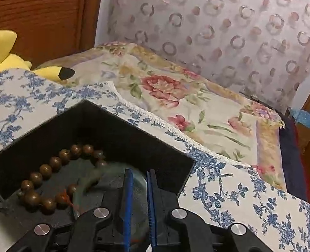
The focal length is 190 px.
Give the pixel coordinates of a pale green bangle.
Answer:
[137, 199]

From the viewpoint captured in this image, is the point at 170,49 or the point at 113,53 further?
the point at 170,49

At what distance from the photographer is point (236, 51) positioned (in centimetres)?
167.5

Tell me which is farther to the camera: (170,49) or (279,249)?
(170,49)

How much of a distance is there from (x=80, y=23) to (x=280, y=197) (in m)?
1.322

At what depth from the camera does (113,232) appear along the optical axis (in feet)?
0.229

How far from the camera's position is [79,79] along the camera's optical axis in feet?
2.582

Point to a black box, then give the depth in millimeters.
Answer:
(91, 121), 191 millimeters

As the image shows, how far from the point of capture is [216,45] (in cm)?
171.2

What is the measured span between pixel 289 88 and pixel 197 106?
1370mm

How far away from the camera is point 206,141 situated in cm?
74.4

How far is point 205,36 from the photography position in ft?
5.587

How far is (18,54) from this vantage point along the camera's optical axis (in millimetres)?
722

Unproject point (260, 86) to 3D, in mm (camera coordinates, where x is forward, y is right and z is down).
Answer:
(1739, 1100, -408)

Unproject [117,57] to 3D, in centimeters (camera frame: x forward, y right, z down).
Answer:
(110.6, -22.4, -42.1)

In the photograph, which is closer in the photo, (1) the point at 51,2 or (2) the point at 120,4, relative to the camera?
(1) the point at 51,2

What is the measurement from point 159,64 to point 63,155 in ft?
3.736

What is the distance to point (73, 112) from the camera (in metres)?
0.178

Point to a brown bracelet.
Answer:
(54, 180)

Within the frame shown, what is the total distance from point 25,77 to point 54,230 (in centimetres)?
33.9
